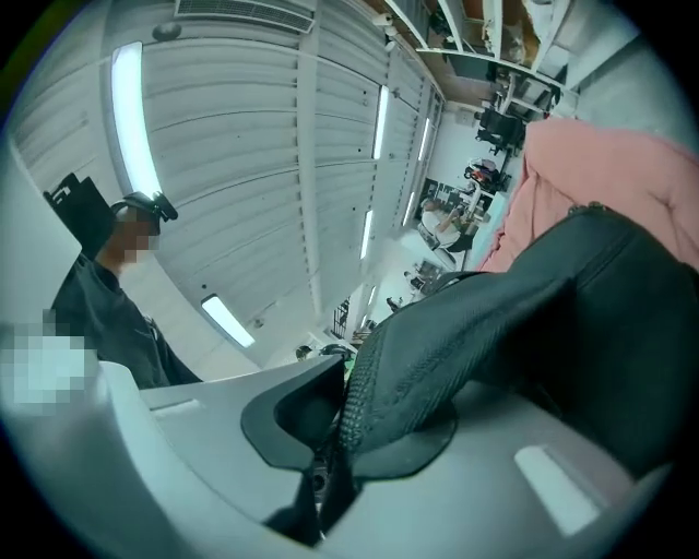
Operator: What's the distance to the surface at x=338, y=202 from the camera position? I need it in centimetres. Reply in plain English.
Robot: Measured from the camera, the surface at x=338, y=202 is 291.0 centimetres away.
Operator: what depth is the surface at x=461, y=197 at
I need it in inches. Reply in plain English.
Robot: The range from the camera to the surface at x=461, y=197 is 140.9 inches.
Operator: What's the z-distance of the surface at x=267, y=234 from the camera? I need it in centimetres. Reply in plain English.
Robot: The distance from the camera to the surface at x=267, y=234 is 206.0 centimetres.
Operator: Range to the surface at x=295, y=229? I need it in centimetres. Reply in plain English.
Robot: The distance between the lens and the surface at x=295, y=229 is 244.0 centimetres.
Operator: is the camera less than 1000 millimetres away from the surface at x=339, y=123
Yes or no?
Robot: No
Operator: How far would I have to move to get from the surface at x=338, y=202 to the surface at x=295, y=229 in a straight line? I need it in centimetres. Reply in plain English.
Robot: The distance from the surface at x=338, y=202 to the surface at x=295, y=229 is 101.0 centimetres.
